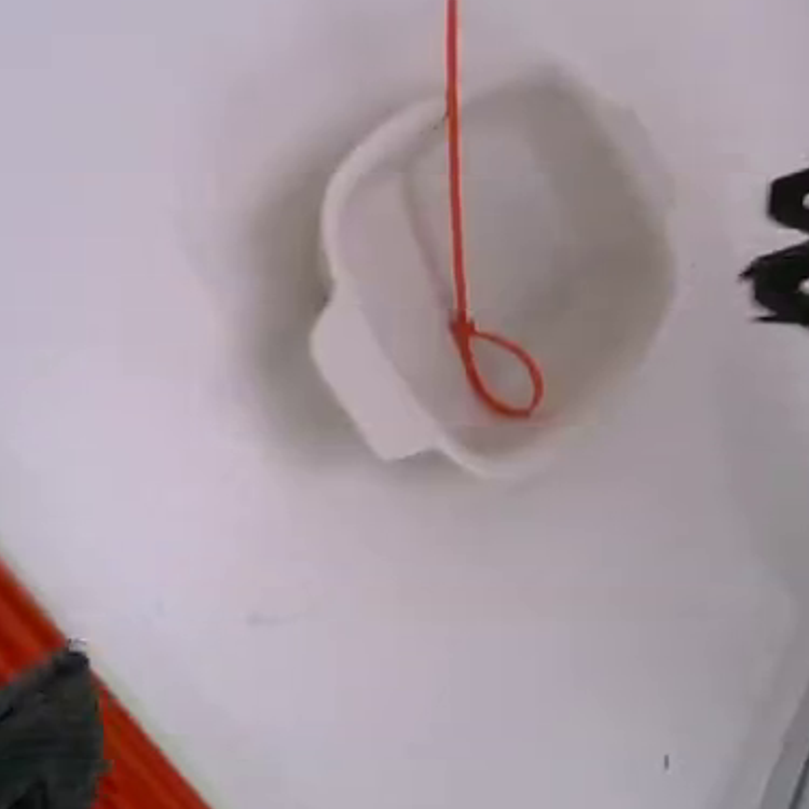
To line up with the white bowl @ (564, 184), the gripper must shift right.
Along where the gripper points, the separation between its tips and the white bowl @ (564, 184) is 35.8 centimetres.
